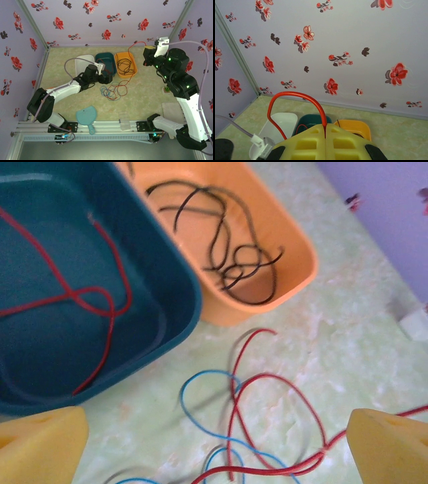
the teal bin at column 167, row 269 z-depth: 0.233 metres
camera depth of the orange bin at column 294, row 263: 0.322 metres
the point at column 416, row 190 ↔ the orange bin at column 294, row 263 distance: 0.391 metres
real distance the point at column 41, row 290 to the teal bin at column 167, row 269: 0.109 metres
